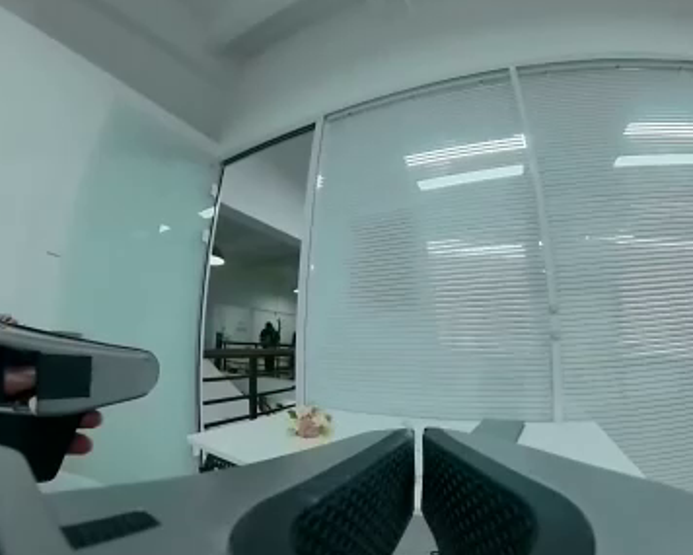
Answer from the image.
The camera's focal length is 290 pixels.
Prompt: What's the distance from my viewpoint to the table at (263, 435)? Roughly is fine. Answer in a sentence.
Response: From where the picture was taken, the table at (263, 435) is about 876 mm away.

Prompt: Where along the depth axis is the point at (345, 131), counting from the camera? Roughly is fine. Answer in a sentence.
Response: Looking through the camera, the point at (345, 131) is about 1618 mm away.

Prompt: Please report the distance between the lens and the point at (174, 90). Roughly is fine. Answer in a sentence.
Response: The picture puts the point at (174, 90) at a depth of 2088 mm.

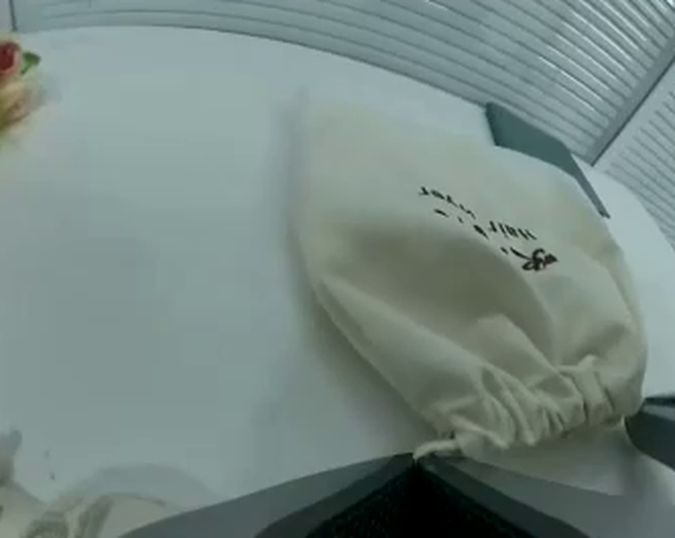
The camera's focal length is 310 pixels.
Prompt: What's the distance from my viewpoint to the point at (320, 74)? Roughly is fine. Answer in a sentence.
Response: From where the picture was taken, the point at (320, 74) is about 395 mm away.

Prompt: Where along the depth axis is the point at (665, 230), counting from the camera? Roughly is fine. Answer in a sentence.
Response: Looking through the camera, the point at (665, 230) is about 499 mm away.

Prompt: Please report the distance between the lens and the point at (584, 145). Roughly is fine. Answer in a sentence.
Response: The picture puts the point at (584, 145) at a depth of 425 mm.

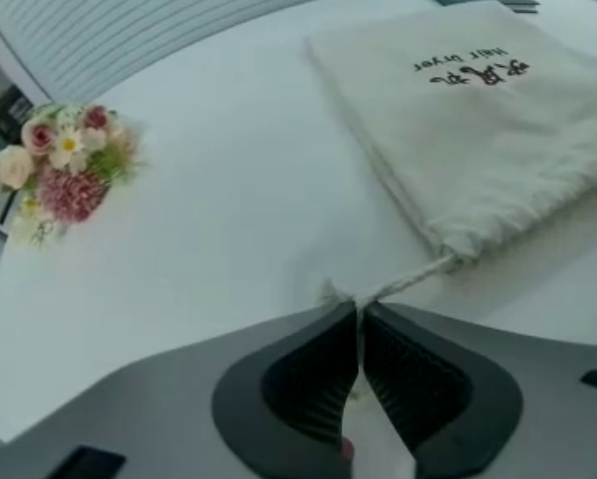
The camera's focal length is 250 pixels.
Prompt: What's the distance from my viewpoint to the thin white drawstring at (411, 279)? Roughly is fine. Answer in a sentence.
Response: From where the picture was taken, the thin white drawstring at (411, 279) is about 122 mm away.

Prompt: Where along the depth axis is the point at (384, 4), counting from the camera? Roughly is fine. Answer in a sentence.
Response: Looking through the camera, the point at (384, 4) is about 244 mm away.

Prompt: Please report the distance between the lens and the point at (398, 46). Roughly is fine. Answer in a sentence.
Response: The picture puts the point at (398, 46) at a depth of 176 mm.

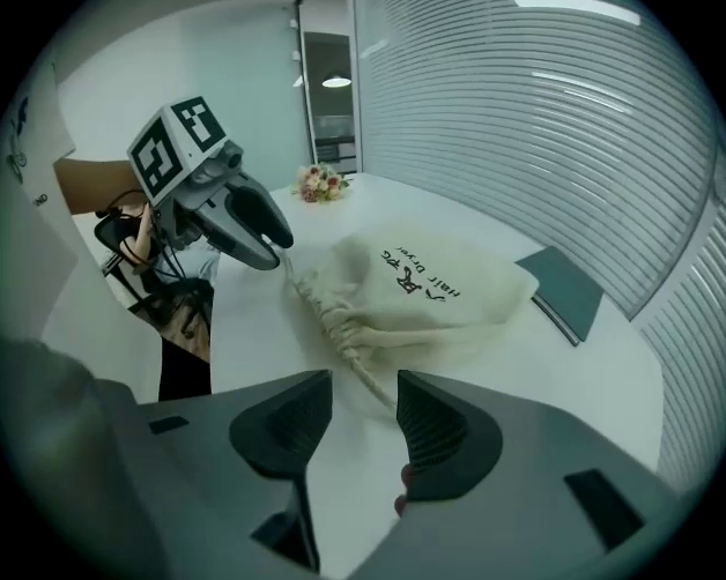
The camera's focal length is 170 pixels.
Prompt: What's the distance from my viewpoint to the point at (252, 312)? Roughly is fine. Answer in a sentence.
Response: From where the picture was taken, the point at (252, 312) is about 193 mm away.

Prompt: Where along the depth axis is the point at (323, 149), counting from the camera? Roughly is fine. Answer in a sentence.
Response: Looking through the camera, the point at (323, 149) is about 1558 mm away.

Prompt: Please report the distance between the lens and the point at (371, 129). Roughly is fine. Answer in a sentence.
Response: The picture puts the point at (371, 129) at a depth of 582 mm.

